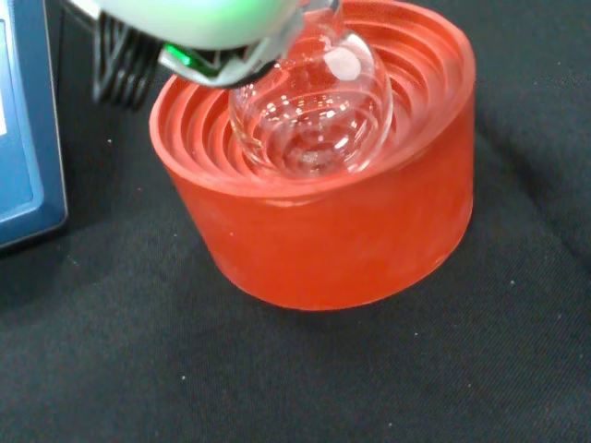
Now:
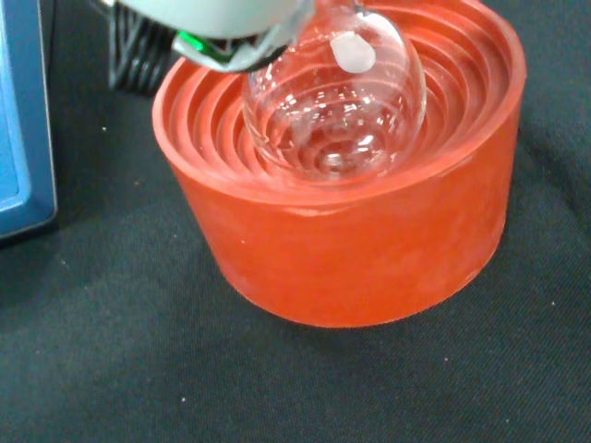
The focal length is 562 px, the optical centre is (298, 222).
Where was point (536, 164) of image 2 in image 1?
[501, 159]
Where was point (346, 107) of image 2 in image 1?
[325, 114]
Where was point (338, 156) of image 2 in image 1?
[317, 156]
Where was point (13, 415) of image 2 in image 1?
[31, 397]
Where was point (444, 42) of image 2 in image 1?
[410, 52]
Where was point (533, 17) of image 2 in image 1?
[503, 25]
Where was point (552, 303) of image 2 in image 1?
[512, 281]
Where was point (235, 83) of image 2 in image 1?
[222, 96]
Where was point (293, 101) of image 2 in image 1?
[273, 108]
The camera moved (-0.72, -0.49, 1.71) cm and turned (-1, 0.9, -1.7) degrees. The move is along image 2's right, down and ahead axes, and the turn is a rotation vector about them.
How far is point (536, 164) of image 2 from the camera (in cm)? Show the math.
Same point in image 1: (501, 159)
Lens distortion: small
Corrected for the turn = (501, 159) rotated by (1, -0.9, 1.7) degrees = (493, 155)
Shift in x = 493 − 536 = -43 px
Pixels from centre = 493 − 298 = 195 px
Depth = (focal length × move right − pixels from centre × move ahead) ÷ shift = (562 × (-0.72) − 195 × 1.71) ÷ (-43) = (-404.64 − 333.45) ÷ (-43) = -738.09 ÷ (-43) = 17.2 cm
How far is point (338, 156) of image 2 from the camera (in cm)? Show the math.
Same point in image 1: (317, 156)
Lens distortion: small
Corrected for the turn = (317, 156) rotated by (1, -0.9, 1.7) degrees = (310, 147)
Shift in x = 310 − 338 = -28 px
Pixels from centre = 310 − 298 = 12 px
Depth = (focal length × move right − pixels from centre × move ahead) ÷ shift = (562 × (-0.72) − 12 × 1.71) ÷ (-28) = (-404.64 − 20.52) ÷ (-28) = -425.16 ÷ (-28) = 15.2 cm
